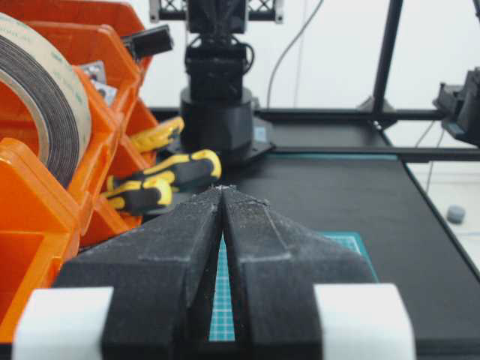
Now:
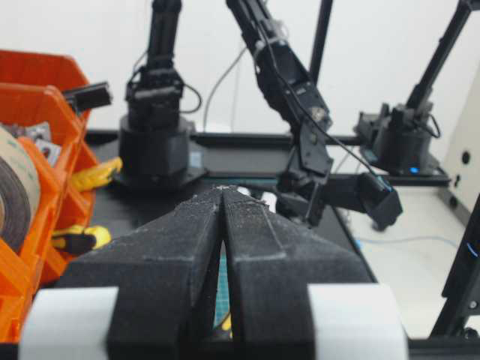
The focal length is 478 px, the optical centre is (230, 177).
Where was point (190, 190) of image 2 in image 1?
[254, 166]
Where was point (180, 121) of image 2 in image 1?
[244, 91]
